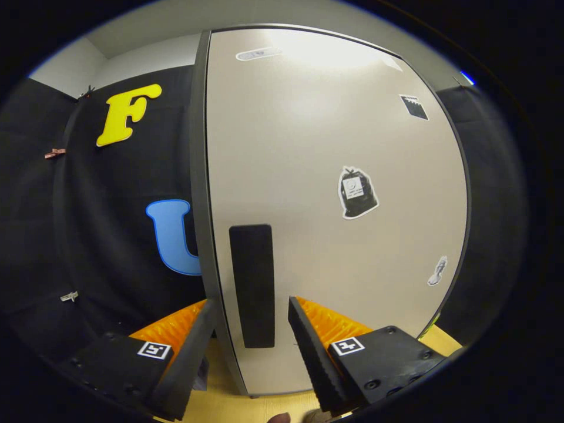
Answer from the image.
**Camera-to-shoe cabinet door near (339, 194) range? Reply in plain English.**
The estimated depth of the shoe cabinet door near (339, 194) from the camera is 16.9cm.

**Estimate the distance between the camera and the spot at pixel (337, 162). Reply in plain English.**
The spot at pixel (337, 162) is at a depth of 16.6cm.

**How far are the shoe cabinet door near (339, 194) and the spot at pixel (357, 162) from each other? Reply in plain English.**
A straight line from the shoe cabinet door near (339, 194) to the spot at pixel (357, 162) would be 4.1cm long.

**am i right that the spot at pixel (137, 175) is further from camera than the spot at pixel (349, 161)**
yep

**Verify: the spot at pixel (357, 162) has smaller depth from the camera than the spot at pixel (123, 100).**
yep

